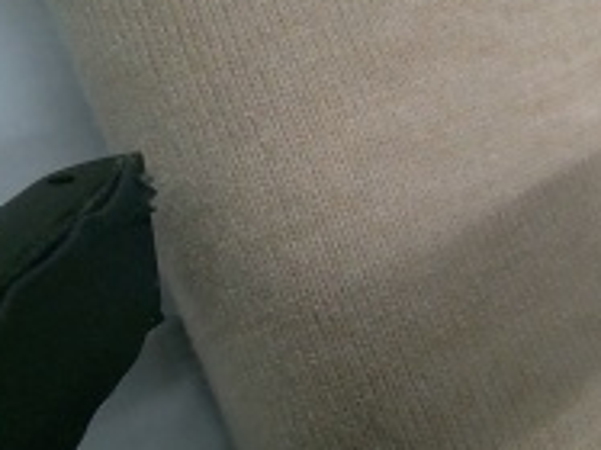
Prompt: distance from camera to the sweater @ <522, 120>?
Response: 9.6 cm

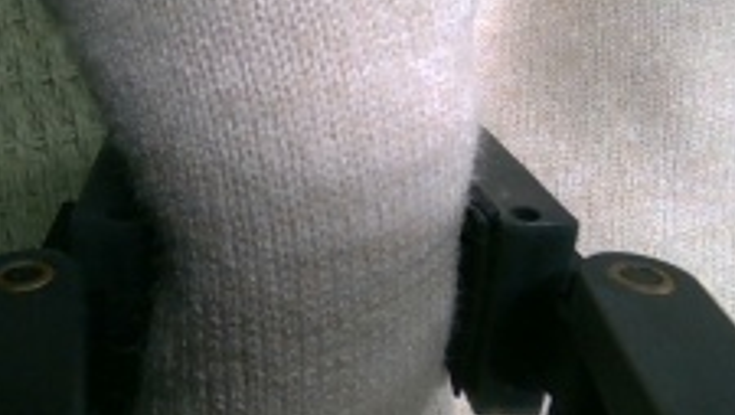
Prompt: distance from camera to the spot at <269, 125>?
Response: 7.1 cm

